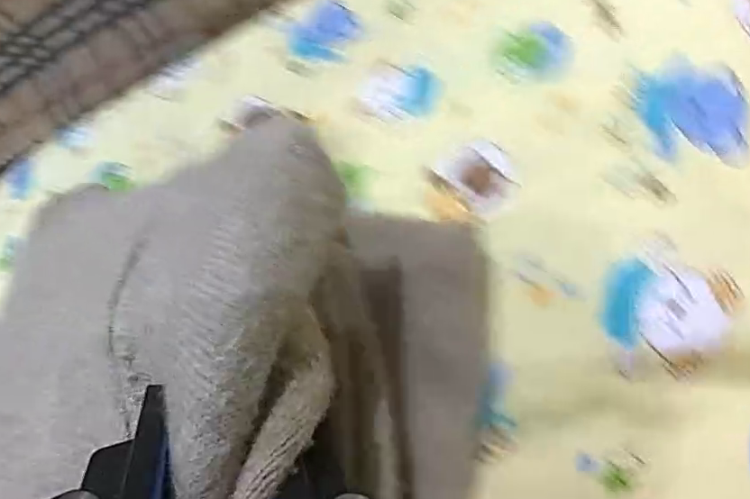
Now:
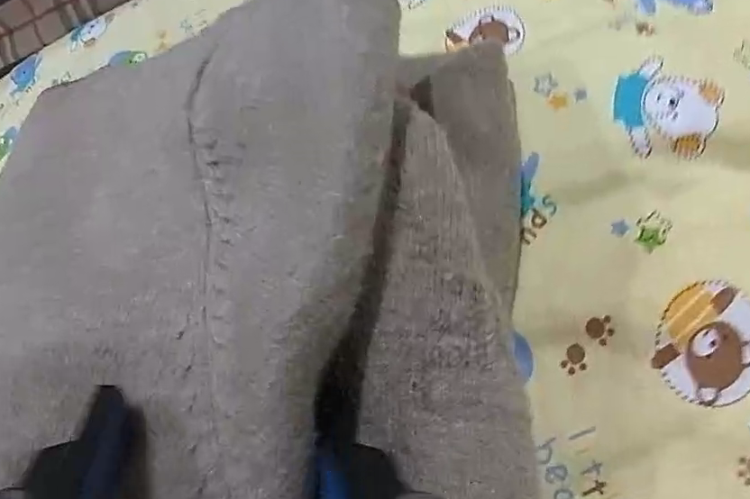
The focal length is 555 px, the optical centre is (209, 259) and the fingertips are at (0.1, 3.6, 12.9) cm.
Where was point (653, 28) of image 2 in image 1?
[672, 183]
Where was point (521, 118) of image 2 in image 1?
[500, 310]
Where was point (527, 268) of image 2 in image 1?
[475, 493]
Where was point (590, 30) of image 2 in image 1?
[597, 181]
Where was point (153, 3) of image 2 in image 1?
[133, 108]
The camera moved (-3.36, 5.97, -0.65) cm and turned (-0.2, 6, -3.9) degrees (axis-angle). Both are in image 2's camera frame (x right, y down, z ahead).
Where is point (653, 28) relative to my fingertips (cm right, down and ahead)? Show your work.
Same point in image 1: (672, 183)
Lens distortion: too large to triangulate
Depth by eye ≈ 11.8 cm
Right of the camera ≈ 13.7 cm
Down from the camera ≈ -7.1 cm
Offset = (right, down, depth) − fingertips = (13.7, -7.1, 11.8) − (0.1, 3.6, 12.9) = (13.6, -10.7, -1.1) cm
Is that point where the fingertips would close? no
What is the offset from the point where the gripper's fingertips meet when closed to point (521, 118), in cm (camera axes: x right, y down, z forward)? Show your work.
Same point in image 1: (500, 310)
Lens distortion: too large to triangulate
Depth by eye ≈ 14.4 cm
Right of the camera ≈ 9.4 cm
Down from the camera ≈ -4.2 cm
Offset = (right, down, depth) − fingertips = (9.4, -4.2, 14.4) − (0.1, 3.6, 12.9) = (9.3, -7.8, 1.5) cm
Is that point where the fingertips would close? no
